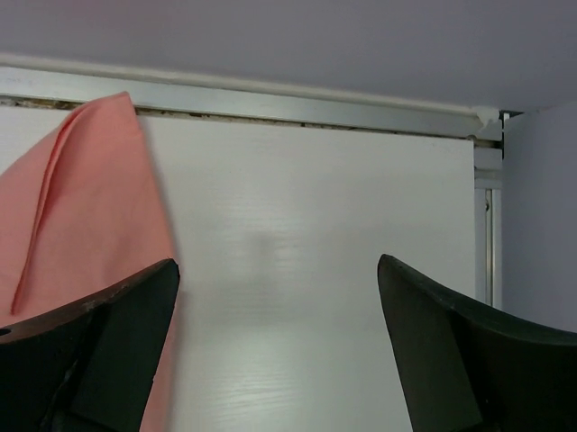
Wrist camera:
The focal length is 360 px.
Q: Compute the norm of the vector from pixel x=242, y=53 to pixel x=101, y=62.
[a] 10.4 centimetres [b] 4.8 centimetres
A: [a] 10.4 centimetres
Q: Compute the norm of the vector from pixel x=97, y=253 to pixel x=416, y=68.
[a] 48.0 centimetres [b] 24.9 centimetres
A: [b] 24.9 centimetres
Q: Compute the norm of the vector from pixel x=227, y=163 to pixel x=123, y=385.
[a] 58.8 centimetres [b] 103.8 centimetres [c] 33.3 centimetres [d] 18.8 centimetres
A: [d] 18.8 centimetres
